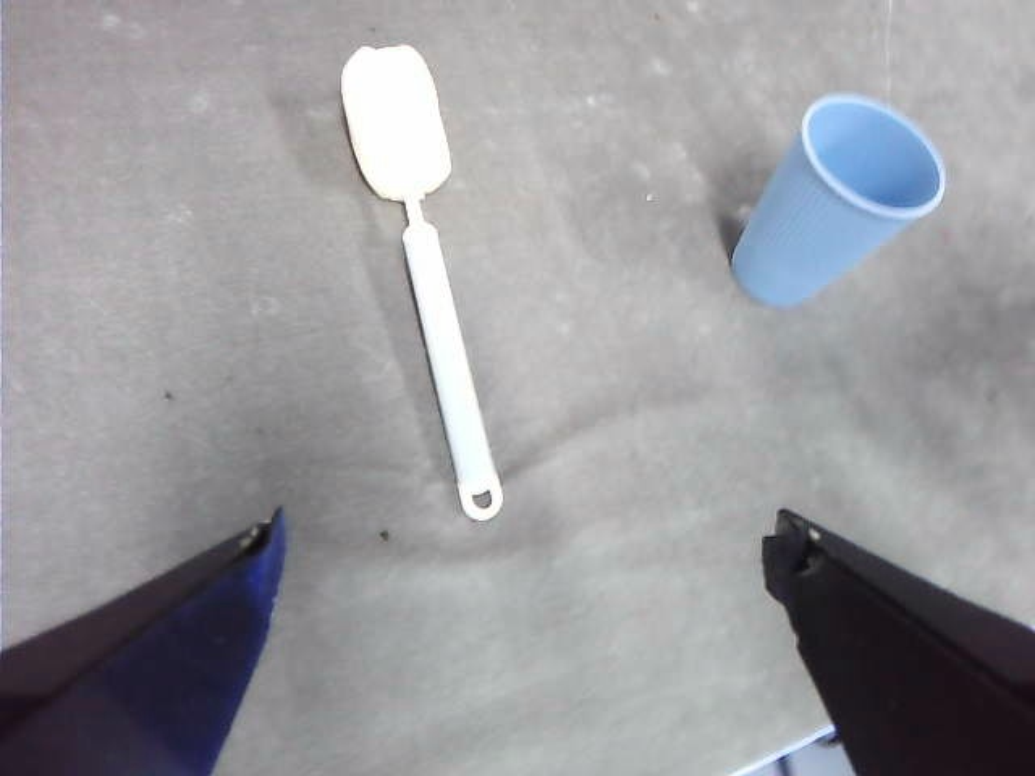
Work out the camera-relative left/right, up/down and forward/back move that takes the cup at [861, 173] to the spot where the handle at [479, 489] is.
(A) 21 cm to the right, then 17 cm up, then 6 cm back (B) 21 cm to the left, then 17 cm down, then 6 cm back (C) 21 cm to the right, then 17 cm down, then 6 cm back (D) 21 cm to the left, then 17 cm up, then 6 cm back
B

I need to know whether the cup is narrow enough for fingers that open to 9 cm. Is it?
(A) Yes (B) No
A

